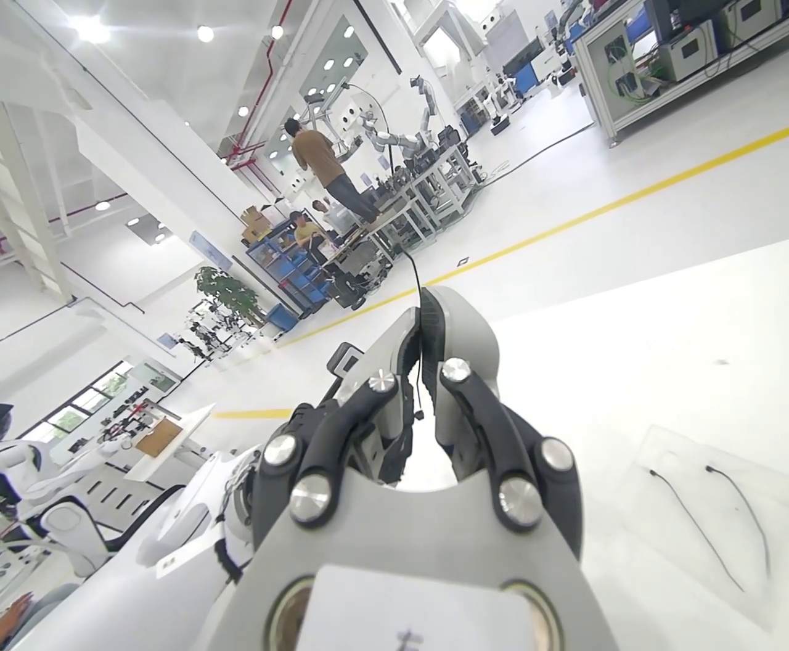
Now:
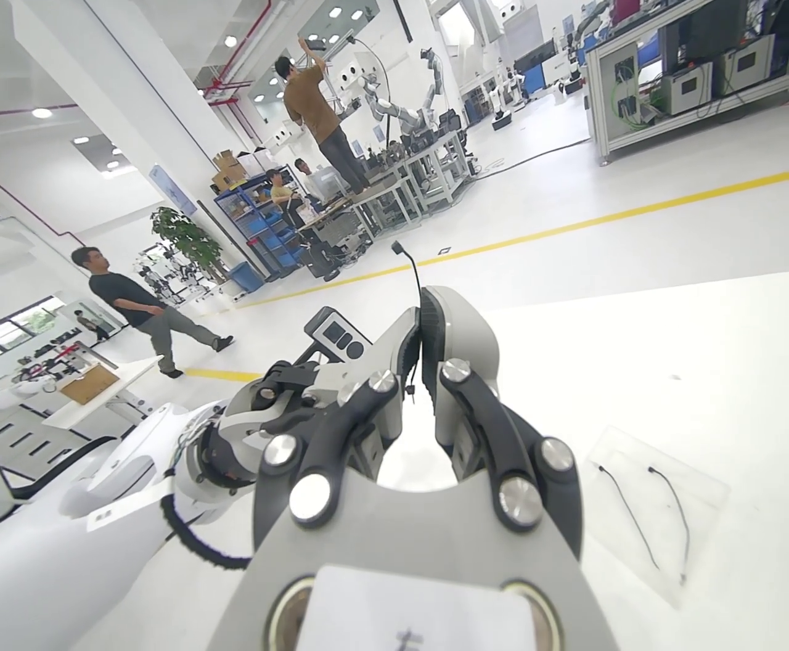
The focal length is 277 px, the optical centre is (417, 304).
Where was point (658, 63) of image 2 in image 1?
[651, 34]
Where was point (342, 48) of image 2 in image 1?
[339, 95]
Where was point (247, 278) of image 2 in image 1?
[283, 319]
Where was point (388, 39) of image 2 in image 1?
[379, 76]
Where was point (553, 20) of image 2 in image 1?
[534, 19]
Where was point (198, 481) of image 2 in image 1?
[247, 523]
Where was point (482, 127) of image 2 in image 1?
[481, 135]
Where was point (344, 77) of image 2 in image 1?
[345, 119]
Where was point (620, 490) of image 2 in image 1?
[678, 496]
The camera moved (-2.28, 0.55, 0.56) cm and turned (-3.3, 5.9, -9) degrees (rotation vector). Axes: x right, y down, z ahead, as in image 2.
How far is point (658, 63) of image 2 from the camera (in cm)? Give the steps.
Match in image 1: (651, 34)
Lens distortion: small
Corrected for the turn = (651, 34) rotated by (3.3, -5.9, 9) degrees = (654, 64)
Shift in x = 654 − 658 = -4 px, too small to triangulate
Estimated depth ≈ 247.7 cm
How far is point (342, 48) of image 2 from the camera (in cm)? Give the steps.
Match in image 1: (339, 95)
Lens distortion: small
Corrected for the turn = (339, 95) rotated by (3.3, -5.9, 9) degrees = (341, 49)
Shift in x = 341 − 342 = -1 px, too small to triangulate
Estimated depth ≈ 384.0 cm
